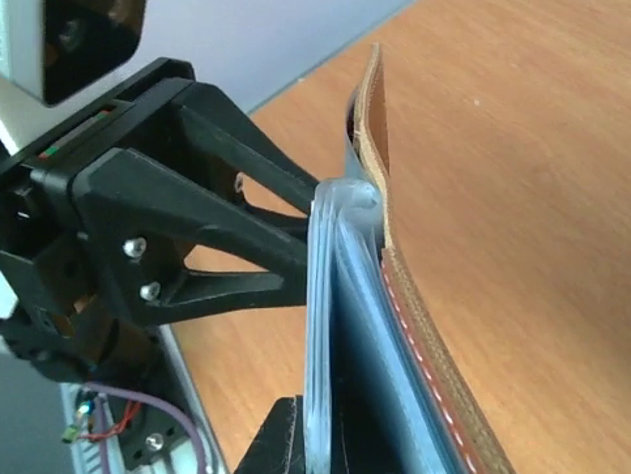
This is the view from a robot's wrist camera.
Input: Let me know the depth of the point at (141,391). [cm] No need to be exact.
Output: 47 cm
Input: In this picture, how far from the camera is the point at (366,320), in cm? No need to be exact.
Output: 8 cm
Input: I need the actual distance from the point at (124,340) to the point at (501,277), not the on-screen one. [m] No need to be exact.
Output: 0.33 m
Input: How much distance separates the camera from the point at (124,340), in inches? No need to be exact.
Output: 18 in
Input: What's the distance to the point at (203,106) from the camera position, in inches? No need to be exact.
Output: 7 in
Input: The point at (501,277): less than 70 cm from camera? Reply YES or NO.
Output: YES
